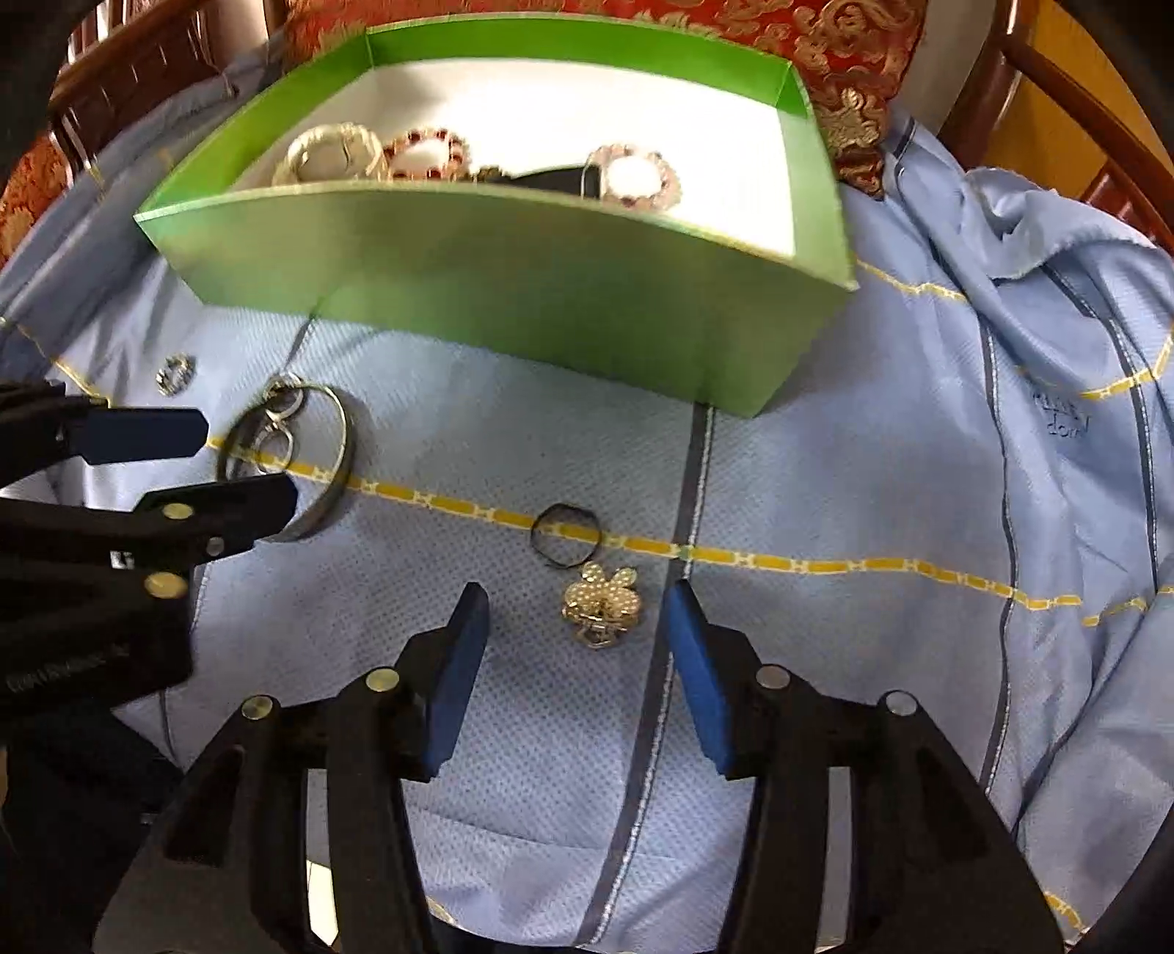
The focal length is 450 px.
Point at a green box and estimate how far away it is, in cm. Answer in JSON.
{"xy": [654, 303], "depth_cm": 11.4}
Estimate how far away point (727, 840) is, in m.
0.100
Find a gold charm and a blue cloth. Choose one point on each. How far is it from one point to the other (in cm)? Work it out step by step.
Gold charm: at (605, 607), depth ≈ 12.2 cm
Blue cloth: at (943, 514), depth ≈ 13.7 cm
Gap in the image plane ≈ 14.0 cm
Depth gap = 13.7 − 12.2 = 1.5 cm
Straight-line distance = √(gap in the image plane² + depth gap²) = √(14.0² + 1.5²) = 14.1 cm
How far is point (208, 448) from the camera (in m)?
0.138
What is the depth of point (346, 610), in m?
0.124
